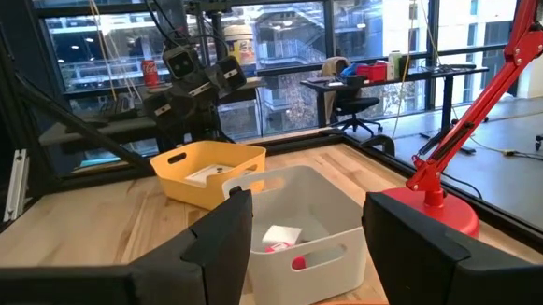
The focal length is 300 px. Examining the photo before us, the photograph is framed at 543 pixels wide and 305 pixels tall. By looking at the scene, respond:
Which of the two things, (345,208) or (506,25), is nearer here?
(345,208)

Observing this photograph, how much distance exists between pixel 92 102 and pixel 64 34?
2.336 ft

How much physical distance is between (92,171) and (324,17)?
3295 mm

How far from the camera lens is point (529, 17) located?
0.377 meters

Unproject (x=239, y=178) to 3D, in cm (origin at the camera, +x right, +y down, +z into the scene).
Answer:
(-4.6, 3.8, 45.3)

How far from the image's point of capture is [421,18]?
11.640 ft

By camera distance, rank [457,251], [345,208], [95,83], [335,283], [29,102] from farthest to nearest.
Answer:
[95,83], [29,102], [345,208], [335,283], [457,251]

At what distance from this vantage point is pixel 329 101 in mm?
2985

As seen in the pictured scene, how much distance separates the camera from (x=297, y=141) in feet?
2.762

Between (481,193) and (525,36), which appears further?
(481,193)

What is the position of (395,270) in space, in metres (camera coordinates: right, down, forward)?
(0.033, 0.032, 0.080)

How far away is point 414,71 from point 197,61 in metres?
2.564

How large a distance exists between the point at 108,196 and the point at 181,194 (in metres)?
0.200

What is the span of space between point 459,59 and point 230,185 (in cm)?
425.5

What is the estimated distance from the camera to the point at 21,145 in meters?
0.655

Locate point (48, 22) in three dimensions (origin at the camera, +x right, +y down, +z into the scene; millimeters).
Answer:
(-2253, -1313, 3094)

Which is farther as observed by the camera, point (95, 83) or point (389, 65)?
point (95, 83)

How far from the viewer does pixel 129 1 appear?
10.173ft

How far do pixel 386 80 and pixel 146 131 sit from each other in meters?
2.061

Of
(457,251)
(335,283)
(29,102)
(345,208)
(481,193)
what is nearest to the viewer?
(457,251)

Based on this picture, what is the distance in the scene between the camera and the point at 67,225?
55.1 centimetres

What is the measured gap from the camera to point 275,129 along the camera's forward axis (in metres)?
3.647

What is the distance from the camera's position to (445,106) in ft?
9.875
